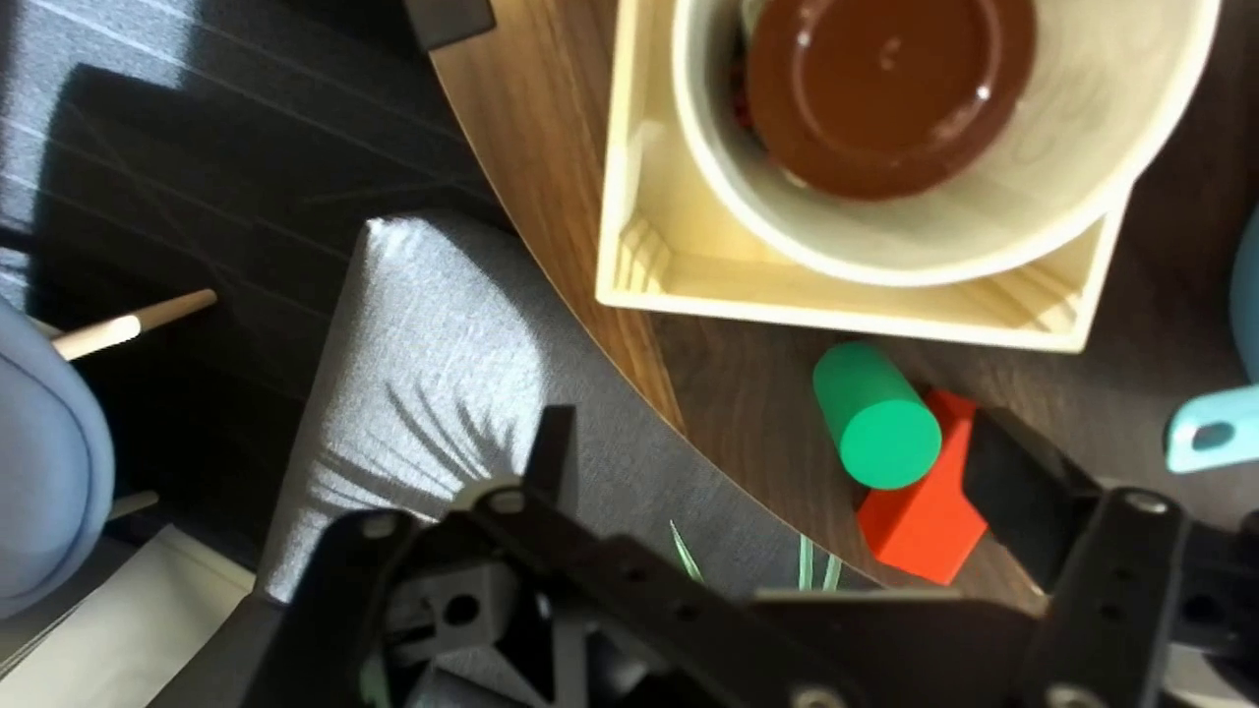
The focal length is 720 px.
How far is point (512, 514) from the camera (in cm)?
11.2
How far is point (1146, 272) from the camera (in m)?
0.24
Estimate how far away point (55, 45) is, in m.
1.29
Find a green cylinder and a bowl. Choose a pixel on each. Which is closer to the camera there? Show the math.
Green cylinder: pixel (880, 421), depth ≈ 20.5 cm
Bowl: pixel (1121, 47), depth ≈ 13.5 cm
Depths: 13.5 < 20.5
Closer: bowl
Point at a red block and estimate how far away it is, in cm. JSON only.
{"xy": [920, 522], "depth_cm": 24.4}
